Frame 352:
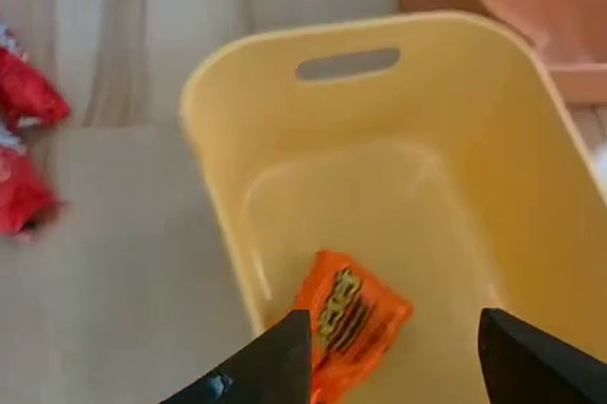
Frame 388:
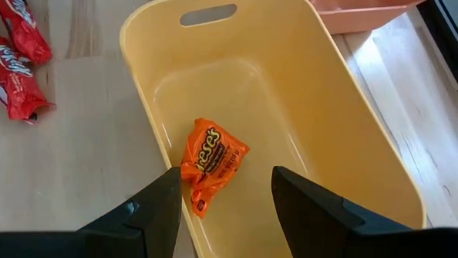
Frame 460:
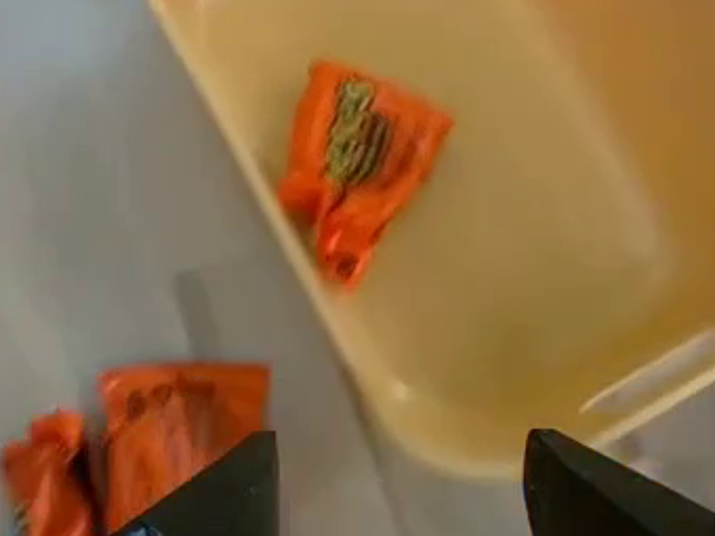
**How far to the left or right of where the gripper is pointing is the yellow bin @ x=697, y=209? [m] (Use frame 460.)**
right by 0.099 m

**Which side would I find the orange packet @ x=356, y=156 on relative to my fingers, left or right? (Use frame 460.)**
left

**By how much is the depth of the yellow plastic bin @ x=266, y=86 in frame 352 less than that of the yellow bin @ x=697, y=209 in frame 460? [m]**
0.036 m

